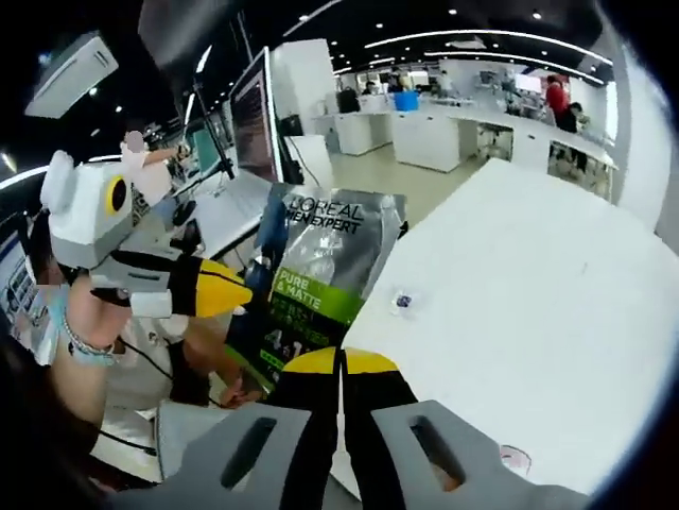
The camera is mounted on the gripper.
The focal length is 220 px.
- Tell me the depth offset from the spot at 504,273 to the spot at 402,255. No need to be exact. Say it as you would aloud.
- One hundred nine millimetres
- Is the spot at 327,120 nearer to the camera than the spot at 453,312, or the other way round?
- The spot at 453,312
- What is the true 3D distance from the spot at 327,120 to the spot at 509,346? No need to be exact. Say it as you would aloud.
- Four thousand ninety-six millimetres
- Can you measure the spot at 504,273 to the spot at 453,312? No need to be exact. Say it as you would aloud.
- One hundred forty-seven millimetres
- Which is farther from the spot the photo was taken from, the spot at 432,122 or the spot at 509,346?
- The spot at 432,122
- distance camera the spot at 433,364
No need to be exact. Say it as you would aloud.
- Two hundred seventy-two millimetres
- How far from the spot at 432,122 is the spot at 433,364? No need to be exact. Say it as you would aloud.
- Two thousand six hundred twenty-eight millimetres
